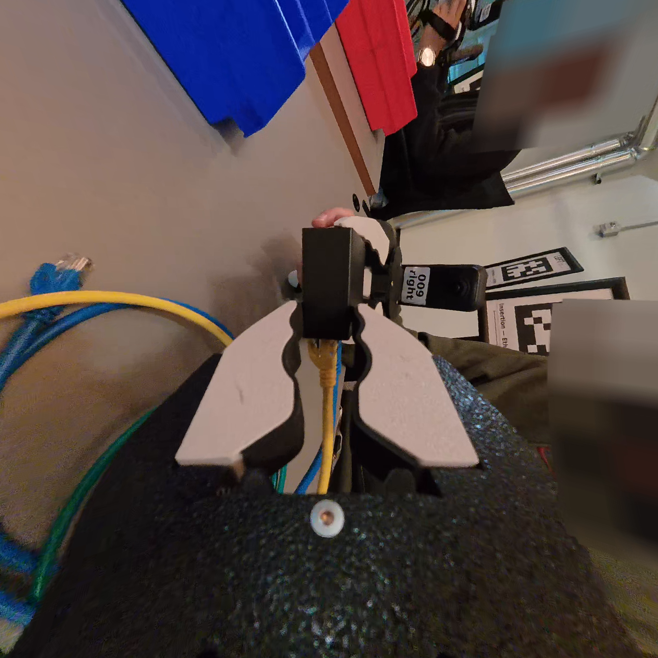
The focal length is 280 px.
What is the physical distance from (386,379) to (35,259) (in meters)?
0.179

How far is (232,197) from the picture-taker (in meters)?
0.258

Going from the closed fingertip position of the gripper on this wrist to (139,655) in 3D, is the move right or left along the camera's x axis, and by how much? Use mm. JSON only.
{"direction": "left", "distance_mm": 24}

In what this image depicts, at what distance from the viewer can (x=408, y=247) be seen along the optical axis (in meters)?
3.785

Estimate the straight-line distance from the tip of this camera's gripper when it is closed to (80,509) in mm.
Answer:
166

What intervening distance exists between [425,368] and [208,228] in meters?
0.218

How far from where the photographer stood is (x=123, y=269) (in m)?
0.172

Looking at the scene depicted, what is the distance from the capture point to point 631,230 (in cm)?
258.3

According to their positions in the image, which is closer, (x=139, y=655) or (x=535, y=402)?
(x=139, y=655)

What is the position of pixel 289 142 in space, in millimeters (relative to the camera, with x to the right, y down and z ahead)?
(-50, -239, 354)

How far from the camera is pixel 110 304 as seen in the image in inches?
6.28

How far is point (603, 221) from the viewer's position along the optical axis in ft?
8.970

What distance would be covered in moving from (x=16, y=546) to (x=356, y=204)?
22.74 inches

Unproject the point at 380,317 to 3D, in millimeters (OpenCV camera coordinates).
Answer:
(21, -5, 113)

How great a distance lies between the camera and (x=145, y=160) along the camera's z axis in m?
0.191

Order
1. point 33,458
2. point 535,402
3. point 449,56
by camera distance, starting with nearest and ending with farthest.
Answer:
point 33,458 → point 535,402 → point 449,56

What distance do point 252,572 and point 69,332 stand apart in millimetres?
167

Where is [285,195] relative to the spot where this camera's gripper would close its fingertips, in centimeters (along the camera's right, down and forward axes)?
(-5.2, -15.2, 19.3)

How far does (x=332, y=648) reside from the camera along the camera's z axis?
1.44 inches

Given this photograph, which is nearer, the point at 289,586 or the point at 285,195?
the point at 289,586

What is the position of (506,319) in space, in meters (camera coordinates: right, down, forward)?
(0.485, -0.026, 0.756)

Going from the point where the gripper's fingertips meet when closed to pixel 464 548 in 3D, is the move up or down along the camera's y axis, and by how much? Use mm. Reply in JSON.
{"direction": "down", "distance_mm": 47}

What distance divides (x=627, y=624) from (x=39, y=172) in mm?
593

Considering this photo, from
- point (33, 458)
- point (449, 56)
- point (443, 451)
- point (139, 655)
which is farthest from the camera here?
point (449, 56)

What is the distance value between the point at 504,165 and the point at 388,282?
93.6cm

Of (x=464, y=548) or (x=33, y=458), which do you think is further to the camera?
(x=33, y=458)

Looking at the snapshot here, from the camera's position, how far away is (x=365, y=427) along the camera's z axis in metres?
0.070
